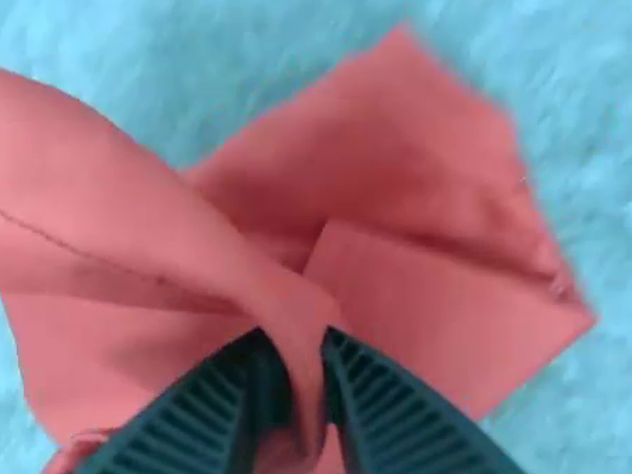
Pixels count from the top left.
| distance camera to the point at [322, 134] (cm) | 20.0 |
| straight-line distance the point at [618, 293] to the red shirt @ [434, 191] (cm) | 7.8 |
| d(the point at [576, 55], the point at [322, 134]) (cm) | 10.1 |
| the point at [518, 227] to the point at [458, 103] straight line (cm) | 5.2 |
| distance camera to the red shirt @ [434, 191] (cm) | 19.8 |
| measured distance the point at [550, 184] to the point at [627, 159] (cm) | 2.8 |
